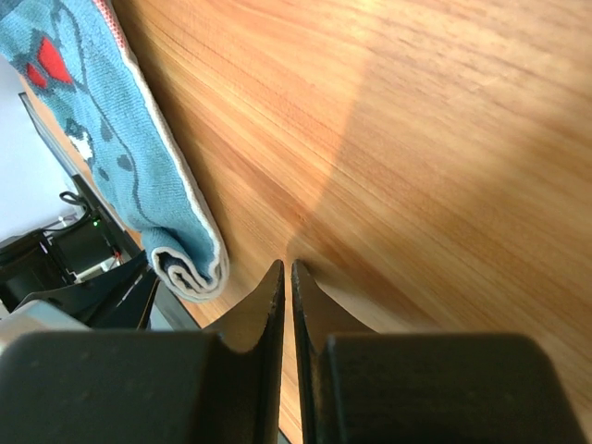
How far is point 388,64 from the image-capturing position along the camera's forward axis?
0.250 feet

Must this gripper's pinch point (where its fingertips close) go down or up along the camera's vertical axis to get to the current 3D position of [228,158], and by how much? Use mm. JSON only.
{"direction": "up", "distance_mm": 46}

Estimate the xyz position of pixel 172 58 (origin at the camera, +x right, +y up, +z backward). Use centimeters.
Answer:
(-4.9, 6.6, -14.6)

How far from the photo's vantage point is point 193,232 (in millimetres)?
190

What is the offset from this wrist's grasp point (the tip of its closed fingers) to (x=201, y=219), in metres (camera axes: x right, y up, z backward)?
(-0.044, 0.021, -0.028)

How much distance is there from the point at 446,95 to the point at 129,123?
0.155 m

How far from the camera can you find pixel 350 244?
116mm

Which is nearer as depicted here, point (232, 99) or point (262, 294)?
point (262, 294)

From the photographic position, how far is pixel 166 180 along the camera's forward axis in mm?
181

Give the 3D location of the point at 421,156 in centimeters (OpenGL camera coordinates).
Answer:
(2.9, 1.4, -8.1)

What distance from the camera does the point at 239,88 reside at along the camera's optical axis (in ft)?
0.397

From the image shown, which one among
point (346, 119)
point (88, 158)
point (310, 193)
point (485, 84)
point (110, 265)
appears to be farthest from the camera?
point (110, 265)

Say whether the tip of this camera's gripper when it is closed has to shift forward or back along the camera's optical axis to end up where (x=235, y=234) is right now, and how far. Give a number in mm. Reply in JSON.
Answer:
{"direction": "forward", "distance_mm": 34}

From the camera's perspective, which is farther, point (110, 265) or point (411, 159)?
point (110, 265)

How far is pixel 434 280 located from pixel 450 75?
5.3 cm

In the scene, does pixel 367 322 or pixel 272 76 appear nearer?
pixel 272 76

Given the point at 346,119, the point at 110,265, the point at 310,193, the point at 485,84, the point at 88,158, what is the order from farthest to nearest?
the point at 110,265, the point at 88,158, the point at 310,193, the point at 346,119, the point at 485,84

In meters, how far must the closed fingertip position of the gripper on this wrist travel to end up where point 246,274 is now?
0.056

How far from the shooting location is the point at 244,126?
0.130 metres

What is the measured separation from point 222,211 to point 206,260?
0.100 ft

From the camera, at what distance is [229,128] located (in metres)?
0.138

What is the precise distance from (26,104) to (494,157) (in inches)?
28.95

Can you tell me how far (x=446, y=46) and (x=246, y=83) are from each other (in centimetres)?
6.8

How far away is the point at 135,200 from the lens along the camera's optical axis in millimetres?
213

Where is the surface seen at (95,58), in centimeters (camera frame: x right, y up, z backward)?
(-9.3, 7.6, -16.7)

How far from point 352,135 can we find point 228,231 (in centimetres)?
11.0

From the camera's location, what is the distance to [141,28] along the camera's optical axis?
0.504ft
